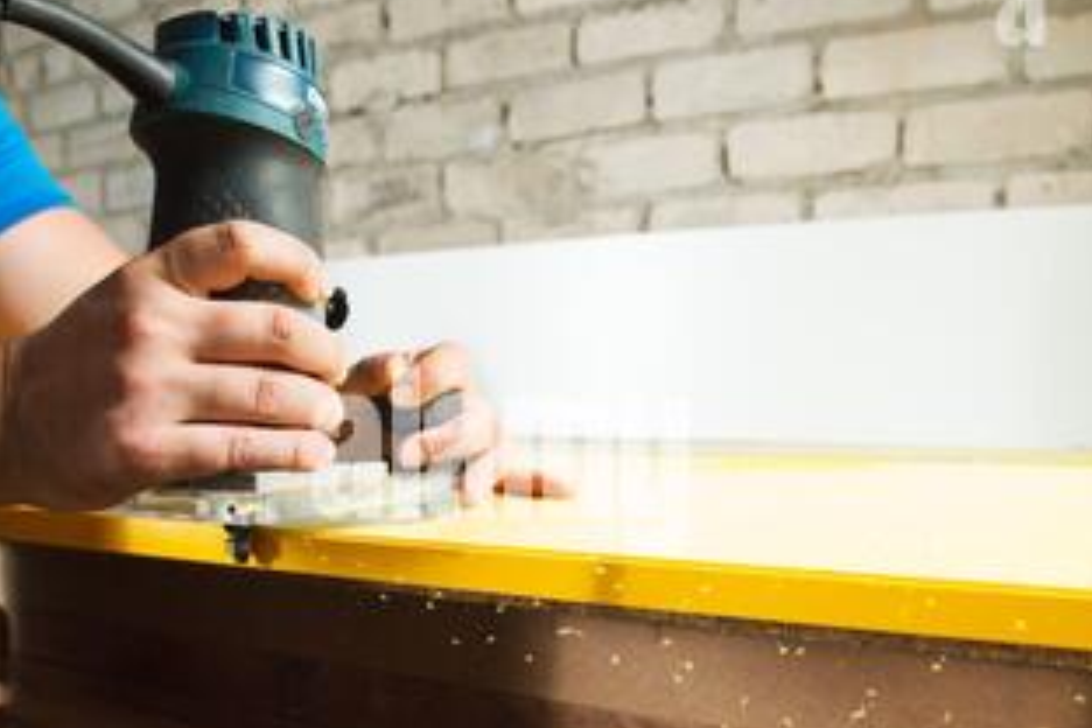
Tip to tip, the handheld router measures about 23 cm.
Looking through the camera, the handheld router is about 55 cm away.
